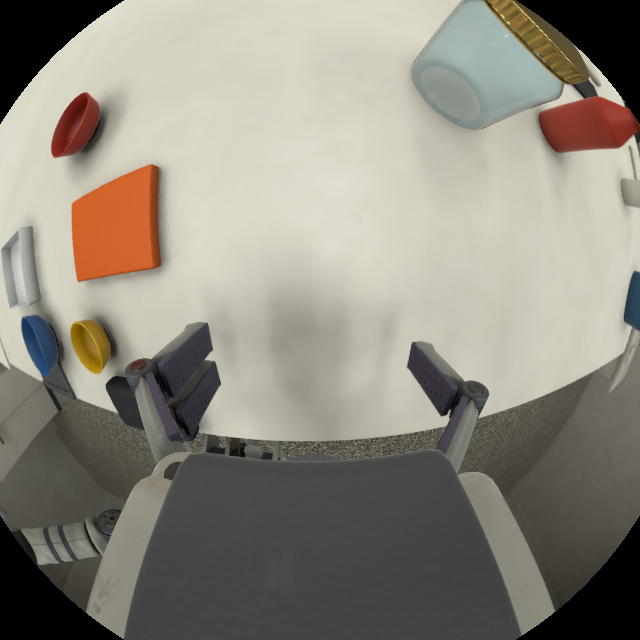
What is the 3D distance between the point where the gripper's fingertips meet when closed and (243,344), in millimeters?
83

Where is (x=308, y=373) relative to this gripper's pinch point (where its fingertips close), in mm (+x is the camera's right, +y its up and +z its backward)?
(-6, -27, -69)

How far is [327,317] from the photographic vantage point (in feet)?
0.593

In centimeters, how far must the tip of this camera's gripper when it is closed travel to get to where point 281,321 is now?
6.0

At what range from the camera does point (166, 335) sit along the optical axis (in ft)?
0.594

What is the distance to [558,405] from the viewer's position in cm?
176.8

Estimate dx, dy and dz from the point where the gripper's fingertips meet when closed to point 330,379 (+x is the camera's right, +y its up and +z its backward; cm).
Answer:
(1.4, -3.3, -7.2)

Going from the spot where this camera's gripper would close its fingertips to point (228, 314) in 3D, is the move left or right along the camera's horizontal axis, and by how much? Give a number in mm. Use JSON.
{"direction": "left", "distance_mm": 71}

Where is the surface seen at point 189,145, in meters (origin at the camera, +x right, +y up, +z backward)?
(-0.105, 0.141, -0.122)

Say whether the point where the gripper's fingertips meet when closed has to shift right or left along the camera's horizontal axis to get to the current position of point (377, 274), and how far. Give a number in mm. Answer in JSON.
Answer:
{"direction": "right", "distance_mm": 49}

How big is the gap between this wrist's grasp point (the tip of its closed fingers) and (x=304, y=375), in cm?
7.6

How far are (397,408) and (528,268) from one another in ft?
0.711

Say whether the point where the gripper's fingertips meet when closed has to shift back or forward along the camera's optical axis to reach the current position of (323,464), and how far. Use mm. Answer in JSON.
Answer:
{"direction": "back", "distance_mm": 111}

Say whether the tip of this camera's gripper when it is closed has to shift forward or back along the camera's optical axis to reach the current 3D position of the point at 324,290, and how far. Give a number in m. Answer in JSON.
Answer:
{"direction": "forward", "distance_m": 0.041}

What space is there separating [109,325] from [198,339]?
183 millimetres

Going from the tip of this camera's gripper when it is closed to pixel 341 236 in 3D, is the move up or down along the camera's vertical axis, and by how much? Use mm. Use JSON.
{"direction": "up", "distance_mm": 83}

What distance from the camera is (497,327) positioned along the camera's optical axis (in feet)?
0.630

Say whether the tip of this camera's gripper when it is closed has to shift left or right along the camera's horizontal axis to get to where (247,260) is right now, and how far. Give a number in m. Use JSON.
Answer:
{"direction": "left", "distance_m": 0.050}

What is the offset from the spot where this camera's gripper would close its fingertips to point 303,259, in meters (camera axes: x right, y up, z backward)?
(-0.008, 0.066, -0.032)

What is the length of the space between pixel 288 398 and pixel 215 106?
274 millimetres
